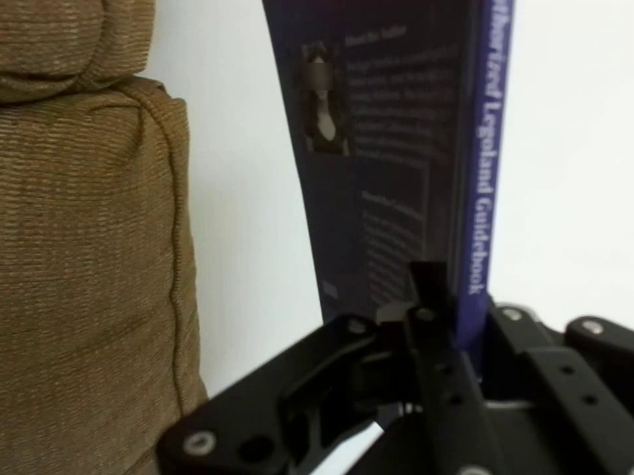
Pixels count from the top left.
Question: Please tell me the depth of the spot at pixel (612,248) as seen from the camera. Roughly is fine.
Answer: Roughly 52 centimeters.

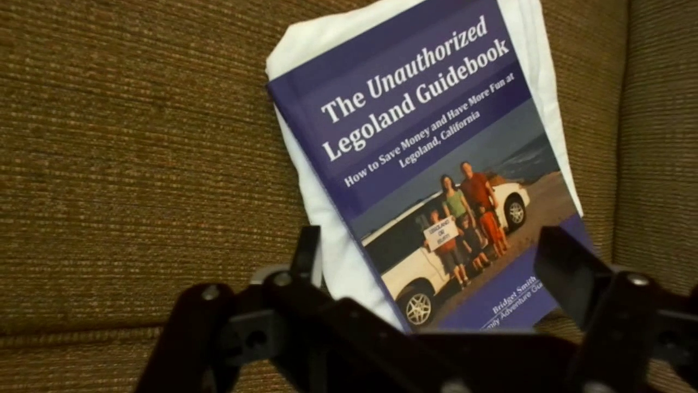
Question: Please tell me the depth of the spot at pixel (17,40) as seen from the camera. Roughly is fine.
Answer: Roughly 18 centimeters.

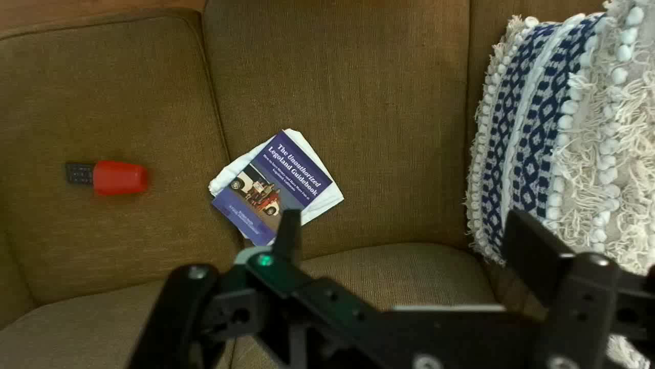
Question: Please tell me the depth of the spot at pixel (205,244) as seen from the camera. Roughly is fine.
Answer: Roughly 87 centimeters.

